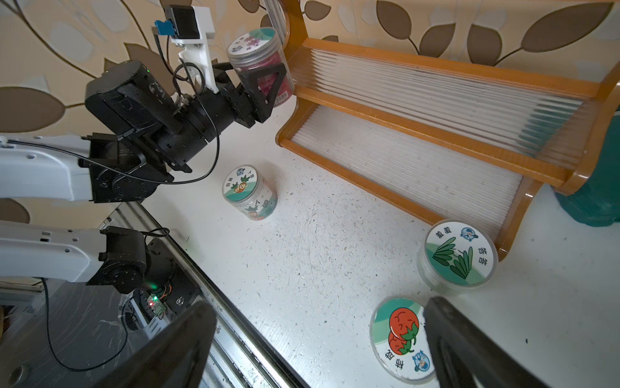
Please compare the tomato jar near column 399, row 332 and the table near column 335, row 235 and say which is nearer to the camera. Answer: tomato jar
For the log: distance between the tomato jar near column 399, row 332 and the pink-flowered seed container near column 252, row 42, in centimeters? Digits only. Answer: 42.9
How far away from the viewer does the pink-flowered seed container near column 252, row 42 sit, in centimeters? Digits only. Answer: 33.8
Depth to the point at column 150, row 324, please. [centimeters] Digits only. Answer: 43.6
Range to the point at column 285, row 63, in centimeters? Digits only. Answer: 35.4
